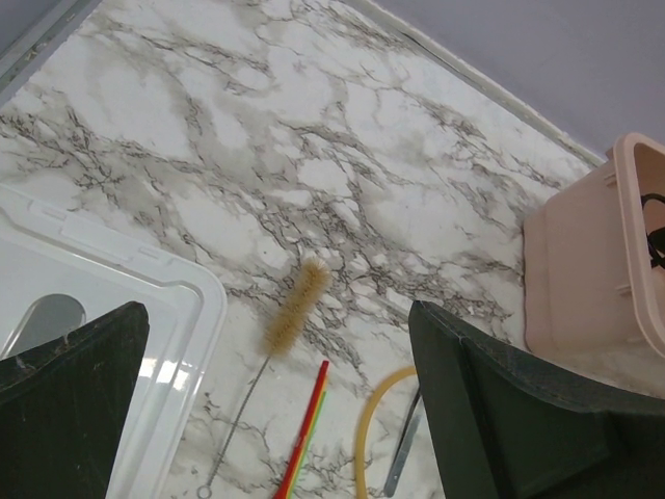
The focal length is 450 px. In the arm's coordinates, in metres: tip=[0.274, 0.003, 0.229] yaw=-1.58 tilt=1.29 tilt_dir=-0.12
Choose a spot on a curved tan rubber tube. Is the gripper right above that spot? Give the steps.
Curved tan rubber tube: pixel (403, 371)
Where the gripper would land: (187, 384)
Error right in the image ≈ 0.192 m
Error up in the image ≈ 0.020 m
Image right, in the arm's axes = (cos(yaw), sin(yaw)) = (cos(-1.58), sin(-1.58)) = (-0.009, -1.000)
Image up, in the arm's axes = (-sin(yaw), cos(yaw)) = (1.000, -0.009)
Move = error right * image right + error up * image up = 0.192 * (-0.009, -1.000) + 0.020 * (1.000, -0.009) = (0.018, -0.192) m
Goal = tip + move = (0.274, 0.003) + (0.018, -0.192) = (0.292, -0.189) m
Distance to move = sqrt(0.018^2 + (-0.192)^2) = 0.193 m
Lined up (within 0.02 m)? 0.193 >= 0.02, so no
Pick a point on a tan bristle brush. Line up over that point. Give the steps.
Tan bristle brush: pixel (315, 278)
Where the gripper would land: (187, 384)
Error right in the image ≈ 0.095 m
Error up in the image ≈ 0.089 m
Image right, in the arm's axes = (cos(yaw), sin(yaw)) = (cos(-1.58), sin(-1.58)) = (-0.009, -1.000)
Image up, in the arm's axes = (-sin(yaw), cos(yaw)) = (1.000, -0.009)
Move = error right * image right + error up * image up = 0.095 * (-0.009, -1.000) + 0.089 * (1.000, -0.009) = (0.088, -0.096) m
Goal = tip + move = (0.274, 0.003) + (0.088, -0.096) = (0.362, -0.093) m
Distance to move = sqrt(0.088^2 + (-0.096)^2) = 0.130 m
Lined up already (within 0.02 m)? 0.130 >= 0.02, so no
